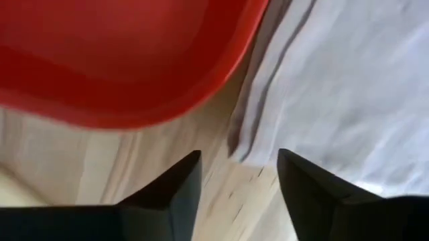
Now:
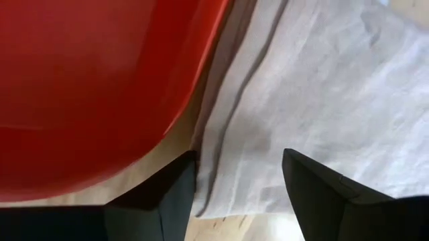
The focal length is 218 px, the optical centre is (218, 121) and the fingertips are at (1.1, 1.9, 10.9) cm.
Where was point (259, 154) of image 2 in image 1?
[296, 111]
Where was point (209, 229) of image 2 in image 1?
[246, 183]
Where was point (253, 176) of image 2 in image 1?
[289, 131]
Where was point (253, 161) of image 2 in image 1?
[290, 117]
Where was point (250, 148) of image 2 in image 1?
[288, 105]
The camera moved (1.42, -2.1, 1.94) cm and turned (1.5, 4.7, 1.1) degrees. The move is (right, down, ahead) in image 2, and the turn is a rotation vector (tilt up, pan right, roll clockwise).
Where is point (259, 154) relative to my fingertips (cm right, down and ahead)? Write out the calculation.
Match in image 1: (296, 111)
Lens distortion: small
With the camera's turn undone = (296, 111) rotated by (-1.5, -4.7, -1.1) degrees = (276, 116)
Disparity in y = 116 - 154 = -38 px
Pixels from centre = 116 - 121 = -5 px
Depth = (focal length * move down - pixels from centre * move ahead) / disparity = (218 * (-2.1) - (-5) * 1.94) / (-38) = (-457.8 - (-9.7)) / (-38) = -448.1 / (-38) = 11.8 cm
Right of the camera = (x - centre x) * depth / focal length = (259 - 218) * 11.8 / 218 = 2.2 cm
Down from the camera = (y - centre y) * depth / focal length = (154 - 121) * 11.8 / 218 = 1.8 cm
Offset = (right, down, depth) - fingertips = (2.2, 1.8, 11.8) - (1.1, 1.9, 10.9) = (1.1, -0.1, 0.9) cm
Between the fingers? maybe
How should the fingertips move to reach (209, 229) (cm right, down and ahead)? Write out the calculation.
Match in image 1: (246, 183)
Lens distortion: small
With the camera's turn undone = (246, 183) rotated by (-1.5, -4.7, -1.1) degrees = (229, 188)
Disparity in y = 188 - 229 = -41 px
Pixels from centre = 188 - 121 = 67 px
Depth = (focal length * move down - pixels from centre * move ahead) / disparity = (218 * (-2.1) - 67 * 1.94) / (-41) = (-457.8 - 129.98) / (-41) = -587.78 / (-41) = 14.3 cm
Right of the camera = (x - centre x) * depth / focal length = (209 - 218) * 14.3 / 218 = -0.6 cm
Down from the camera = (y - centre y) * depth / focal length = (229 - 121) * 14.3 / 218 = 7.1 cm
Offset = (right, down, depth) - fingertips = (-0.6, 7.1, 14.3) - (1.1, 1.9, 10.9) = (-1.7, 5.2, 3.4) cm
Between the fingers? no
